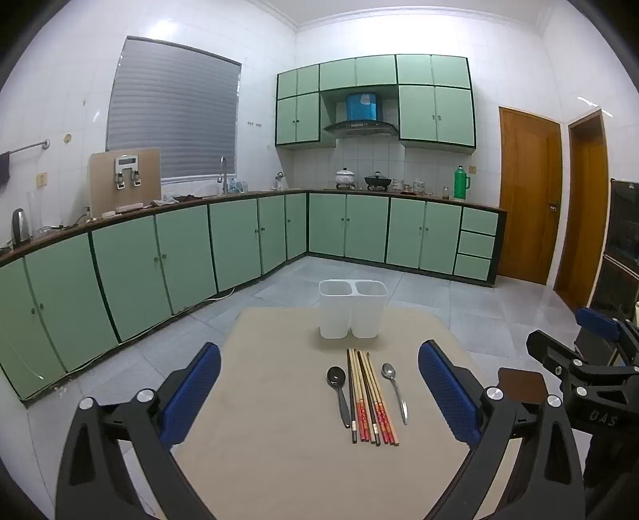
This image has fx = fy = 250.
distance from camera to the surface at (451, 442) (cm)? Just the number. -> 27.9
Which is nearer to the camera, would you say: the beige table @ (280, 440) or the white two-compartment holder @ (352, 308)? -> beige table
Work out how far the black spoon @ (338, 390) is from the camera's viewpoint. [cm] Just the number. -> 40.7
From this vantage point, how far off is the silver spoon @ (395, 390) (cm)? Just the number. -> 40.6
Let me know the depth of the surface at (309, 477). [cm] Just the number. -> 24.8
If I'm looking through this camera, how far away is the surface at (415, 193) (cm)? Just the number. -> 226.5
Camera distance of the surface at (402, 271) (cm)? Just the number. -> 246.0
